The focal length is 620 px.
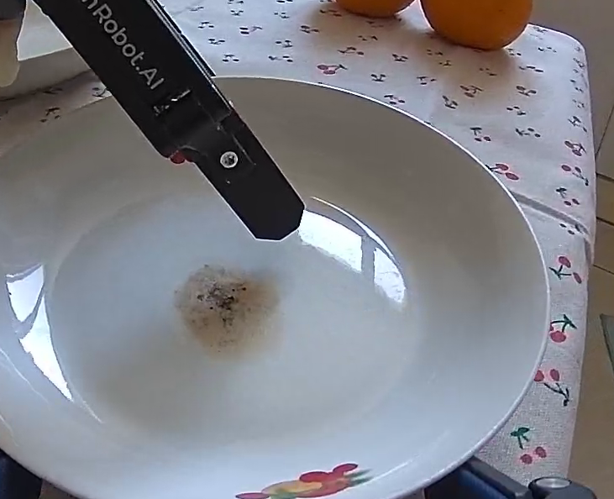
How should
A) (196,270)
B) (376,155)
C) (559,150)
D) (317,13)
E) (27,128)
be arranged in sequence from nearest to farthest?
1. (196,270)
2. (376,155)
3. (27,128)
4. (559,150)
5. (317,13)

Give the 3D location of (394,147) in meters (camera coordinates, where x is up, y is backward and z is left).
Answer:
(0.034, -0.207, -0.029)

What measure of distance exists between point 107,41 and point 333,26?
1.080 feet

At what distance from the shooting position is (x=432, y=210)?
0.195 m

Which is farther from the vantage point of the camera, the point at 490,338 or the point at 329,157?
the point at 329,157

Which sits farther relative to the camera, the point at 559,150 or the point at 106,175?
the point at 559,150

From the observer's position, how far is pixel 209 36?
15.43 inches

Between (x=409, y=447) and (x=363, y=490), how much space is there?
0.020m

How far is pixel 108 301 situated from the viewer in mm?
170

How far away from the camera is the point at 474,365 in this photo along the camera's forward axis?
14.6 centimetres

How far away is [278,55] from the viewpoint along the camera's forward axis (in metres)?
0.376

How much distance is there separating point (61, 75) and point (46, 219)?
15.6 cm

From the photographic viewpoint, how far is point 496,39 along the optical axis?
41.5cm

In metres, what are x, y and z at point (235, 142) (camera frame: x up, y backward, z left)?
(0.026, -0.151, 0.017)

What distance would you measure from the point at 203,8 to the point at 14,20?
0.989 feet

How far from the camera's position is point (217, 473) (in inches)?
5.03

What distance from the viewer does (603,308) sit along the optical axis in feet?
3.431

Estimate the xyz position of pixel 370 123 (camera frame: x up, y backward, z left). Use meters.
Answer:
(0.043, -0.210, -0.022)

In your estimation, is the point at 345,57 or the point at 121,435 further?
the point at 345,57

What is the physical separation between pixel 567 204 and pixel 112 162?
21.0cm

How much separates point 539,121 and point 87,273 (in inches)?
10.95

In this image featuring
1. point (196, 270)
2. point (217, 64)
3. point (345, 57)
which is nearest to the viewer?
point (196, 270)

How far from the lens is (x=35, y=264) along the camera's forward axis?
6.72 inches
